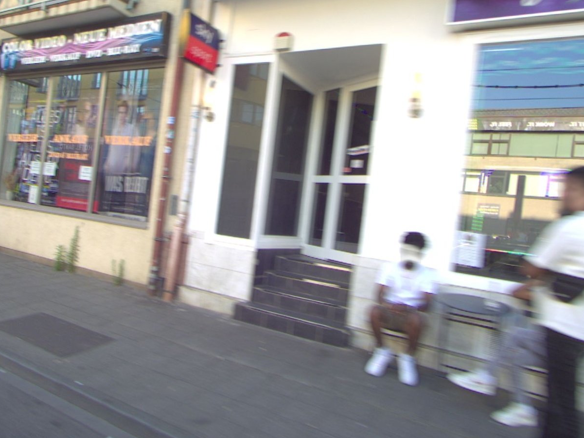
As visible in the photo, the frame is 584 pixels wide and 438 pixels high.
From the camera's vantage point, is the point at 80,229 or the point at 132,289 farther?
the point at 80,229

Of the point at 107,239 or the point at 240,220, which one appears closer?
the point at 240,220

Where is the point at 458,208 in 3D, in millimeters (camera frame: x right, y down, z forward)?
(1565, -99, 4815)

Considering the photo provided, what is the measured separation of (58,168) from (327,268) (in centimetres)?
522

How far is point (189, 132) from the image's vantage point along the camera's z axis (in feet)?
20.7

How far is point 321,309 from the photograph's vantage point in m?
5.40

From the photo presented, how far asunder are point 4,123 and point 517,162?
9683 millimetres

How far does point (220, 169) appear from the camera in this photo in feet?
19.9

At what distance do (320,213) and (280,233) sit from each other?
0.94 metres

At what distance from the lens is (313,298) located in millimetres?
5746

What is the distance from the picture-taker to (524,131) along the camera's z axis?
9.23 metres

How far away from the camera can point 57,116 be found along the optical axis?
8.32 m

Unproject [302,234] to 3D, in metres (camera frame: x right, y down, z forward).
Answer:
(0.13, 0.21, 6.97)

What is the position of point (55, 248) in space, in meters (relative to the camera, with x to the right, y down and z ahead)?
(-3.93, 0.46, 7.55)

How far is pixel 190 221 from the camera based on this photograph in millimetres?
6269

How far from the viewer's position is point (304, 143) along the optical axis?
264 inches

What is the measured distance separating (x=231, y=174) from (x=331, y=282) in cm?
178

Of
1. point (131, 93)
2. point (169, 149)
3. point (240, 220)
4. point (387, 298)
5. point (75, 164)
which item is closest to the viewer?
point (387, 298)

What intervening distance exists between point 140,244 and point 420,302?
3974 millimetres

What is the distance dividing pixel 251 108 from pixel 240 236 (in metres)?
1.52

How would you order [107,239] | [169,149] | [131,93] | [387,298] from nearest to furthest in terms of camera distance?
1. [387,298]
2. [169,149]
3. [107,239]
4. [131,93]

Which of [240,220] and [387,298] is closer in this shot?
[387,298]

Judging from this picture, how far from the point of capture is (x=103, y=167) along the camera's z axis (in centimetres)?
765
